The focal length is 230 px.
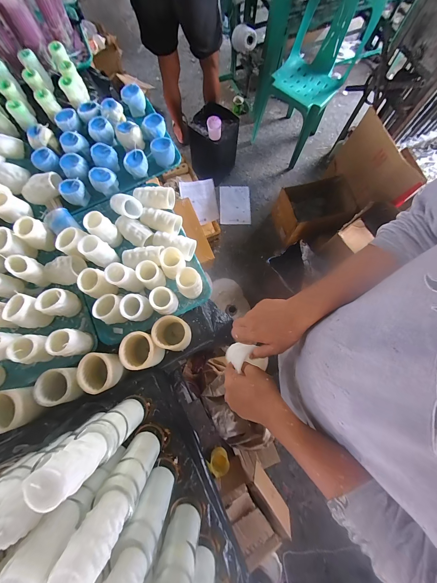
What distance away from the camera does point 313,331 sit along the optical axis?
0.396 meters

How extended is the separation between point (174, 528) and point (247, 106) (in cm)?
216.6

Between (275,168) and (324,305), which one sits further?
(275,168)

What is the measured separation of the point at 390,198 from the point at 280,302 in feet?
3.580

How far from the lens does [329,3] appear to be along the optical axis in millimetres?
1309

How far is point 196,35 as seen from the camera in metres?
1.060

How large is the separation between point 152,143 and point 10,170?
43.3 centimetres

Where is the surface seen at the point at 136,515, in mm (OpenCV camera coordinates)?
(-140, 383, 402)

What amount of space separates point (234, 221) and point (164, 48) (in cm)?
88.3

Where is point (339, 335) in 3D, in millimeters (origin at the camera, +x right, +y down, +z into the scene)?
(171, 62, 332)

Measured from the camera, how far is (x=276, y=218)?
139.6 centimetres

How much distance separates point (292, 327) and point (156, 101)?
193.5cm

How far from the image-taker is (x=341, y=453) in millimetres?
328

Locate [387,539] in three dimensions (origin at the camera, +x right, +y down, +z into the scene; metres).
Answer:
(0.189, 0.278, 0.263)

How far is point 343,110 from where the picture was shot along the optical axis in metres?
1.744

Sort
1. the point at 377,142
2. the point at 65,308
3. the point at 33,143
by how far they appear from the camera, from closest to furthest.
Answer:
the point at 65,308 < the point at 33,143 < the point at 377,142

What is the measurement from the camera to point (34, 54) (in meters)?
0.766

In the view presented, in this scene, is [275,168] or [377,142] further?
[275,168]

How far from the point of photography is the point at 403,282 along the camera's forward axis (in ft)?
0.851

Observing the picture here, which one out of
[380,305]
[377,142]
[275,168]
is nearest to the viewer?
[380,305]

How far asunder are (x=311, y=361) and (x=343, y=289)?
5.07 inches

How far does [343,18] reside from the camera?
53.05 inches

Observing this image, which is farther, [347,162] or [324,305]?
[347,162]
